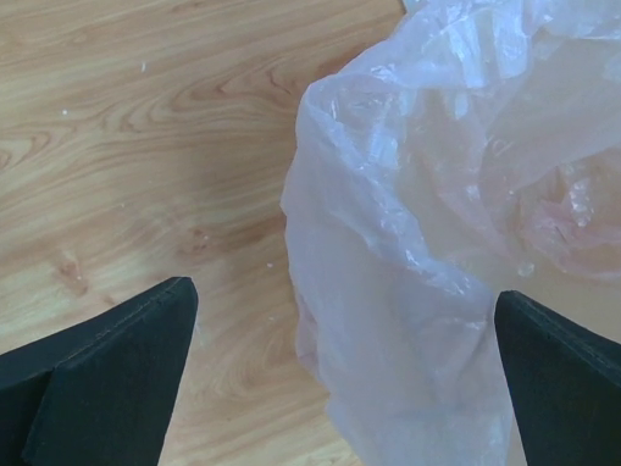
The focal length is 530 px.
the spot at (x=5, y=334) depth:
15 in
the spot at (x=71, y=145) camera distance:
15 in
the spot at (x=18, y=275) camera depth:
15 in
